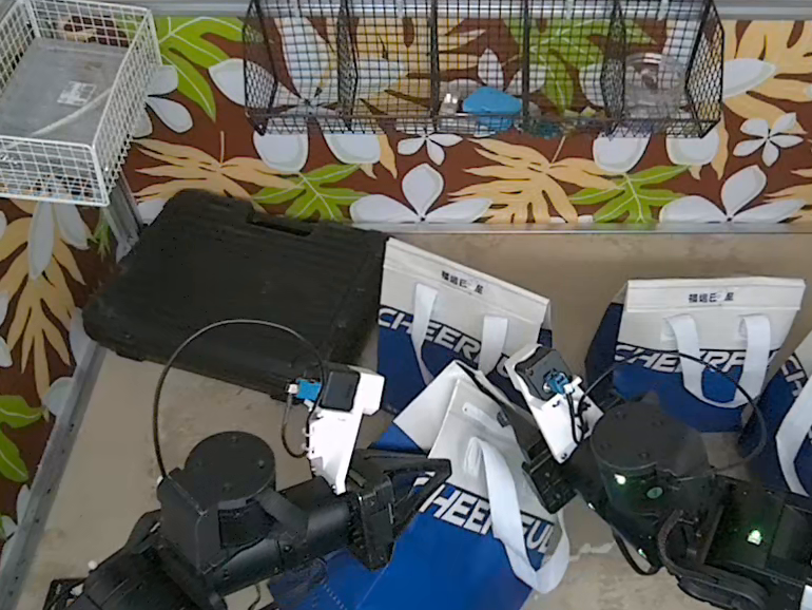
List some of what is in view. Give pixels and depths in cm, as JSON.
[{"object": "black plastic tool case", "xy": [215, 290], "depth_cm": 105.2}, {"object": "white wire basket", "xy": [34, 93], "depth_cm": 87.1}, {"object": "blue object in basket", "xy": [493, 107], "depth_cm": 96.4}, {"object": "black wire basket", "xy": [440, 49], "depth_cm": 99.2}]
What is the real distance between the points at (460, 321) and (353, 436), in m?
0.298
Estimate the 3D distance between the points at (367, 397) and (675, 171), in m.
0.786
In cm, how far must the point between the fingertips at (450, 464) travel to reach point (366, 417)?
9.9
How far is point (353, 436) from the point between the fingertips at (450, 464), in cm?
10.4
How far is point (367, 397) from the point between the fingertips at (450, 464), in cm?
10.8
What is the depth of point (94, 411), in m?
1.039
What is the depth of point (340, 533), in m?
0.569
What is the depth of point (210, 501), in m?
0.472
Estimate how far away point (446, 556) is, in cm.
65.7
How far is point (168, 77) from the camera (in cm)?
106.0
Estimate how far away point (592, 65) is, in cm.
100.4
